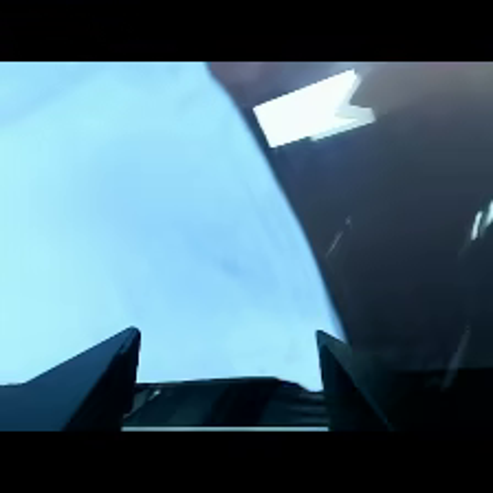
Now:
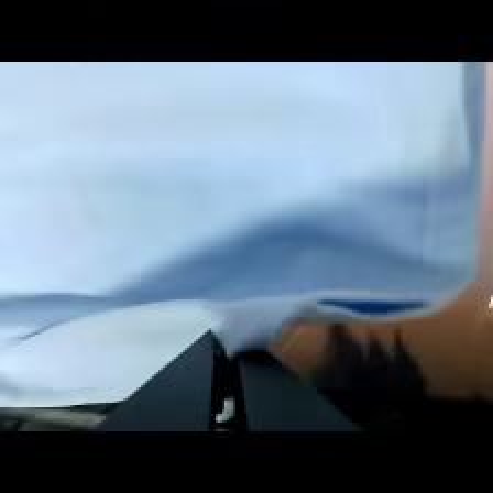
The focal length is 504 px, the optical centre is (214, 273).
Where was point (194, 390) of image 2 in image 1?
on the gripper
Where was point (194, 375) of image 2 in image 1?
on the gripper
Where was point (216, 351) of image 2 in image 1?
on the gripper
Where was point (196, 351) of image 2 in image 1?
on the gripper
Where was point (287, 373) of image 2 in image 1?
on the gripper
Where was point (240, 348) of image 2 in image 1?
on the gripper
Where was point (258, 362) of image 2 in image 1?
on the gripper
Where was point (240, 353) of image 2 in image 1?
on the gripper
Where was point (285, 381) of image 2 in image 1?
on the gripper
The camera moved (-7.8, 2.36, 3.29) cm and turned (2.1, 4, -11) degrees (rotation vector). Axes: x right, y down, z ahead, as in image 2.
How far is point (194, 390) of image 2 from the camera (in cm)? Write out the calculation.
Match in image 1: it moves with the camera, so can't triangulate
Depth by eye ≈ 11.3 cm
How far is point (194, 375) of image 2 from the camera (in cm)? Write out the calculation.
Match in image 1: it moves with the camera, so can't triangulate
Depth by eye ≈ 12.2 cm
